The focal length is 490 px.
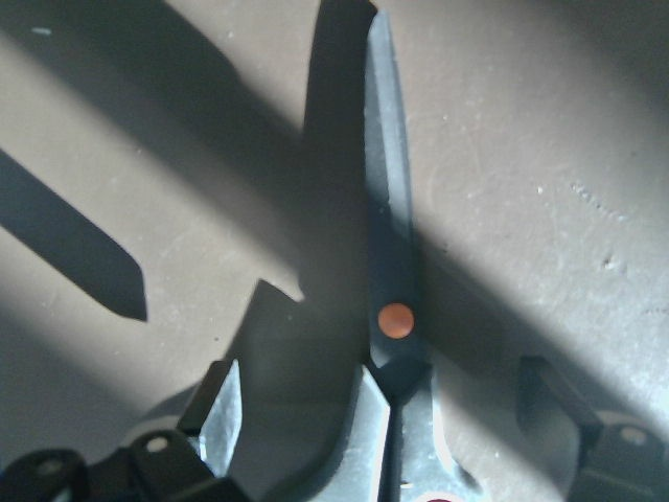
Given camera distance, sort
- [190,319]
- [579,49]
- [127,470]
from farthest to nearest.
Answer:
1. [190,319]
2. [579,49]
3. [127,470]

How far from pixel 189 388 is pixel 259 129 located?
8.3 centimetres

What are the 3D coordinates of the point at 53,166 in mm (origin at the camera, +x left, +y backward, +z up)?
(83, -140, 24)

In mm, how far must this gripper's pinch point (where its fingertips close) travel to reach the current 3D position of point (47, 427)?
110

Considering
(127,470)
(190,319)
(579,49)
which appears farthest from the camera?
(190,319)

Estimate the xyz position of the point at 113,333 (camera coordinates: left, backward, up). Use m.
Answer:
(0.071, -0.150, -0.026)

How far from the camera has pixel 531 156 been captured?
12.9 centimetres

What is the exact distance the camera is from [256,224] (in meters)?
0.139

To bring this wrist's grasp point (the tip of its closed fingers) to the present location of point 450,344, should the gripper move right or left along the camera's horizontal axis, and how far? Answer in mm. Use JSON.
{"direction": "right", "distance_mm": 20}

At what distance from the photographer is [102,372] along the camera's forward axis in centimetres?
15.3

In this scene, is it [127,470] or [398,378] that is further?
[398,378]

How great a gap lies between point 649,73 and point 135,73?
0.439ft

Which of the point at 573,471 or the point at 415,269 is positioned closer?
the point at 573,471

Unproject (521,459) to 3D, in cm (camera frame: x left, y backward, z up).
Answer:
(-5.4, -14.9, -6.4)

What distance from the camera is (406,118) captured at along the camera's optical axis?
0.129m

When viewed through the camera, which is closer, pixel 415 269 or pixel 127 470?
pixel 127 470

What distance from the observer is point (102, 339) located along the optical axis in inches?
5.94

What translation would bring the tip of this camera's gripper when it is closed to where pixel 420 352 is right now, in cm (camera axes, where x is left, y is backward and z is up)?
(-1.1, 2.0, 0.9)

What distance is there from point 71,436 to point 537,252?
0.157 meters

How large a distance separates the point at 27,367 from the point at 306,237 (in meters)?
0.100

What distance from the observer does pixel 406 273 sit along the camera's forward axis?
13.4 centimetres

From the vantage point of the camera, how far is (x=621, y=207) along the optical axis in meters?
0.130

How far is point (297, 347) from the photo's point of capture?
14.7 cm

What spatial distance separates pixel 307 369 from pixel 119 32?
0.353 ft

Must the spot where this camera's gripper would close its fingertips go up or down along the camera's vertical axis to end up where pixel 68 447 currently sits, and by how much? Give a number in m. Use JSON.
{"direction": "down", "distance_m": 0.026}

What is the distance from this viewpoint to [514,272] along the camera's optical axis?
136mm

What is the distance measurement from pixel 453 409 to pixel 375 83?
96 mm
